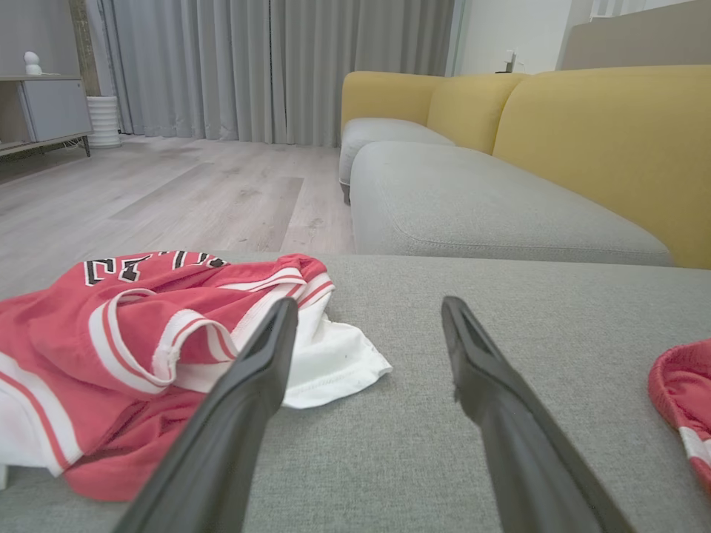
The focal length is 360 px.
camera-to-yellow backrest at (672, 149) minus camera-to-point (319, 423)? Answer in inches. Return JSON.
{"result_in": 20.3}
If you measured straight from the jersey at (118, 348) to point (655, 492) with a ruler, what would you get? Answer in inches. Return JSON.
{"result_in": 11.2}
